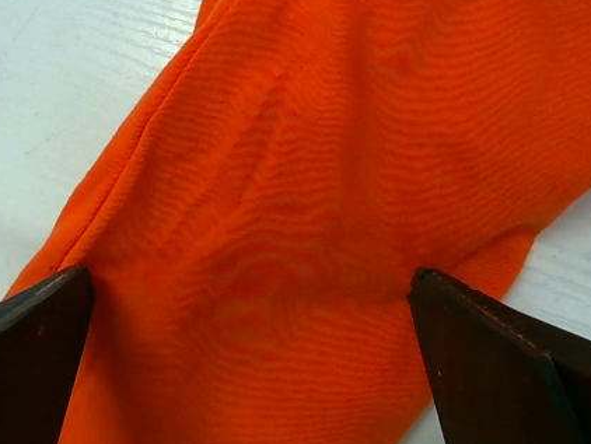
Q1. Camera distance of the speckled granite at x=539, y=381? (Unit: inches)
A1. I don't see any speckled granite in this image.

Q2. Based on this photo, what's the distance between point x=275, y=217 and the wrinkled cloth at x=366, y=150? (Unit: inches)
A2. 1.2 in.

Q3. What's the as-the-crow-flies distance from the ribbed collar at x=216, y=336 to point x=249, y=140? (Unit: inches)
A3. I can't tell, because I don't see any ribbed collar.

